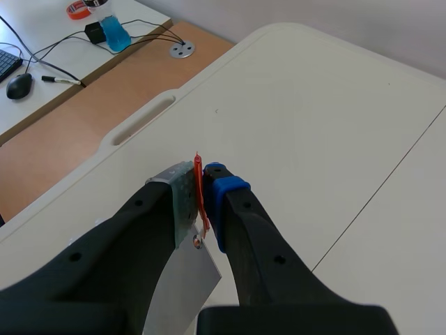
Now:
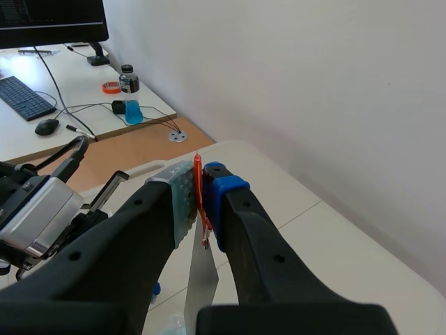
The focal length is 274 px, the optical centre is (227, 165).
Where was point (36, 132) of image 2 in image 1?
[9, 96]
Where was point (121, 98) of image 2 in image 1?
[94, 19]
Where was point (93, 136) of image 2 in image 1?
[78, 81]
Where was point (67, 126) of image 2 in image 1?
[42, 78]
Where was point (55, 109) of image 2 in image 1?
[22, 61]
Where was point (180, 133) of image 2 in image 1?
[184, 45]
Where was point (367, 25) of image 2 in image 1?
out of view
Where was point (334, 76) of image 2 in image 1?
out of view
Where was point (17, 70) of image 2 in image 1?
out of view
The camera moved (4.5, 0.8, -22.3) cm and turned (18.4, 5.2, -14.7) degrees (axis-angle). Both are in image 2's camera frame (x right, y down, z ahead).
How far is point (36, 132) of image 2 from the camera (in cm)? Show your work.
In image 1: (9, 96)
Lens distortion: small
With the camera's turn undone = (9, 96) rotated by (-18.4, -5.2, 14.7) degrees = (-5, 126)
Shift in x = -5 - 36 = -41 px
Pixels from centre = -5 - 227 = -232 px
Depth = (focal length × move right - pixels from centre × move ahead) / shift = (274 × 4.5 - (-232) × (-22.3)) / (-41) = (1233 - 5173.6) / (-41) = -3940.6 / (-41) = 96.1 cm
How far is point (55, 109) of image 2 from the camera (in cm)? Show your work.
In image 1: (22, 61)
Lens distortion: small
With the camera's turn undone = (22, 61) rotated by (-18.4, -5.2, 14.7) degrees = (25, 100)
Shift in x = 25 - 55 = -30 px
Pixels from centre = 25 - 227 = -202 px
Depth = (focal length × move right - pixels from centre × move ahead) / shift = (274 × 4.5 - (-202) × (-22.3)) / (-30) = (1233 - 4504.6) / (-30) = -3271.6 / (-30) = 109.1 cm
